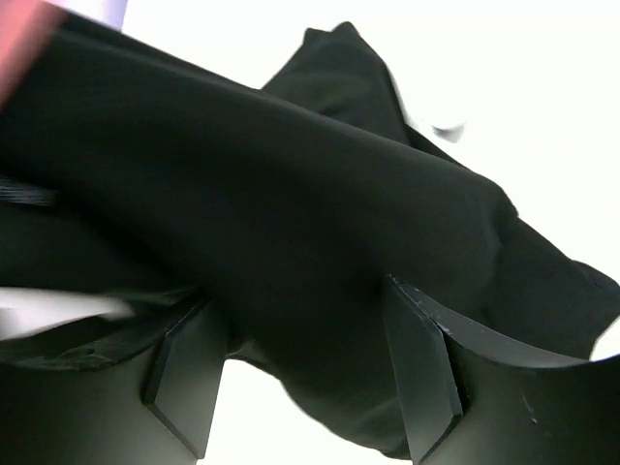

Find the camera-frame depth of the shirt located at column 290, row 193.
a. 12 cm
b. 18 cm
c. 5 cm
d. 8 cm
a.
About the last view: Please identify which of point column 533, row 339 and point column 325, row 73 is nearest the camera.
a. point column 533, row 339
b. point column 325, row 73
a.
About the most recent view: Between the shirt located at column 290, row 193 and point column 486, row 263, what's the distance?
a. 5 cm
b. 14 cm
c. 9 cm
b.
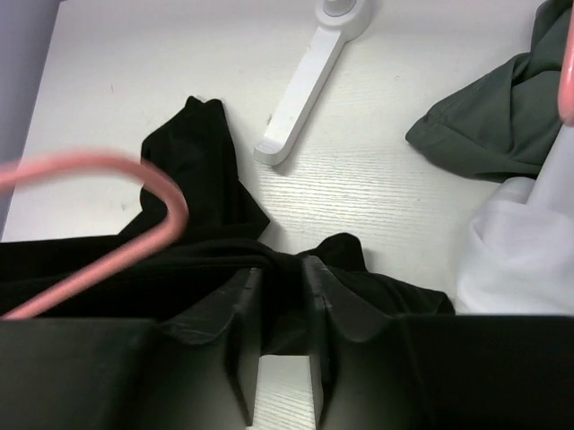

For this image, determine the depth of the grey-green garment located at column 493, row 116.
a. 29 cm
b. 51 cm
a.
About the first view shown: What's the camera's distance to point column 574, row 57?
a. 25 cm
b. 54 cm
a.
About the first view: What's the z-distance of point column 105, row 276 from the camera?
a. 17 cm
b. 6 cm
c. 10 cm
c.
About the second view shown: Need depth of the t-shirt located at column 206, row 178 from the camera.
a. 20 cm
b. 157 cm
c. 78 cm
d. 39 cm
d.
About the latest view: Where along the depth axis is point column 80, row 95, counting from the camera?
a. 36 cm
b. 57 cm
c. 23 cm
b.
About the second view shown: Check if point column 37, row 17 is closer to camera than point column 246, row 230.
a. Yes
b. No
b.
